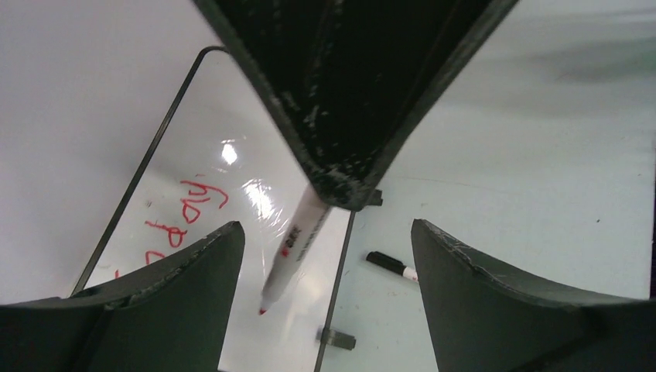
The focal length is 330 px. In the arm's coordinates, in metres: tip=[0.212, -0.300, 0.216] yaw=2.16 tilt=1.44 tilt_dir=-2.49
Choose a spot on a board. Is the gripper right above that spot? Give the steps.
Board: at (224, 176)
Spot straight below the gripper: (421, 313)
Gap right in the picture ≈ -0.144 m
Gap up in the picture ≈ 0.113 m
Picture right, in the arm's axes = (cos(yaw), sin(yaw)) = (cos(2.16), sin(2.16)) = (-0.556, 0.831)
Picture up, in the arm's axes = (-sin(yaw), cos(yaw)) = (-0.831, -0.556)
Move = gap right × picture right + gap up × picture up = -0.144 × (-0.556, 0.831) + 0.113 × (-0.831, -0.556) = (-0.014, -0.182) m
Target = tip + move = (0.212, -0.300) + (-0.014, -0.182) = (0.198, -0.482) m
Distance to move = √((-0.014)² + (-0.182)²) = 0.183 m
Lined up (within 0.02 m)? 0.183 ≥ 0.02, so no
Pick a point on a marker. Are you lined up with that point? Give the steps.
Marker: at (312, 209)
Spot straight below the gripper: (421, 313)
Gap right in the picture ≈ 0.017 m (measured in the arm's xy plane; from this camera angle, the point appears left of the landing spot)
Gap up in the picture ≈ -0.016 m (measured in the arm's xy plane; from this camera angle, the point appears above the landing spot)
Picture right, in the arm's axes = (cos(yaw), sin(yaw)) = (cos(2.16), sin(2.16)) = (-0.556, 0.831)
Picture up, in the arm's axes = (-sin(yaw), cos(yaw)) = (-0.831, -0.556)
Move = gap right × picture right + gap up × picture up = 0.017 × (-0.556, 0.831) + (-0.016) × (-0.831, -0.556) = (0.004, 0.023) m
Target = tip + move = (0.212, -0.300) + (0.004, 0.023) = (0.216, -0.277) m
Distance to move = √(0.004² + 0.023²) = 0.023 m
Lined up (within 0.02 m)? 0.023 ≥ 0.02, so no
